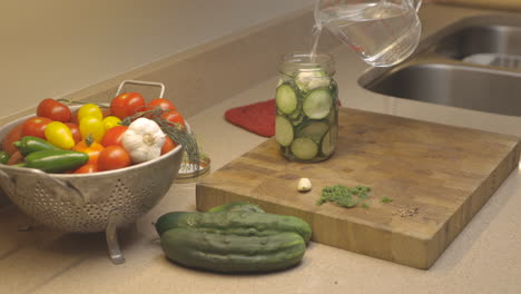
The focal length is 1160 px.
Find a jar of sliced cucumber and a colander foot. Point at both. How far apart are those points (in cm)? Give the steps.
Jar of sliced cucumber: pixel (306, 107), depth ≈ 174.5 cm
Colander foot: pixel (114, 239), depth ≈ 156.5 cm
Gap in the image plane ≈ 32.5 cm
Depth gap = 174.5 - 156.5 = 18.0 cm
Total distance = sqrt(gap in the image plane^2 + depth gap^2) = sqrt(32.5^2 + 18.0^2) = 37.2 cm
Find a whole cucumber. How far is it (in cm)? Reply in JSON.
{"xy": [234, 223], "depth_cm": 153.6}
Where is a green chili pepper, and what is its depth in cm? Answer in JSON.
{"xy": [55, 160], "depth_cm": 147.6}
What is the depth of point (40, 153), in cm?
148.6
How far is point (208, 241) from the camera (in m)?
1.516
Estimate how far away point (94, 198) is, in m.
1.486
